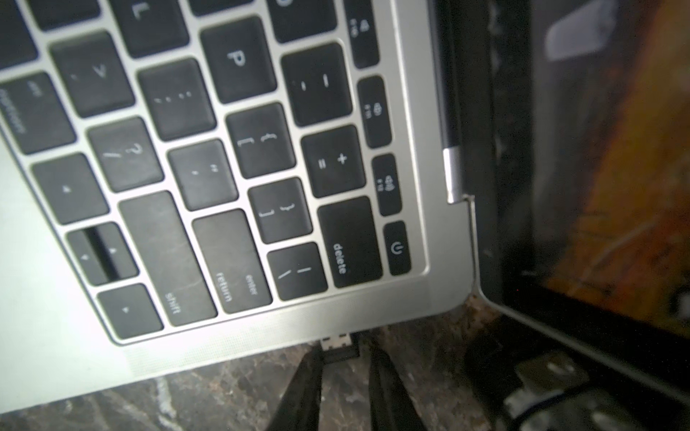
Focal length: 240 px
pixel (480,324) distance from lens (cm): 10
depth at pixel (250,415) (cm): 10
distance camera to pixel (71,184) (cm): 7
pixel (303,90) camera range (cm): 7
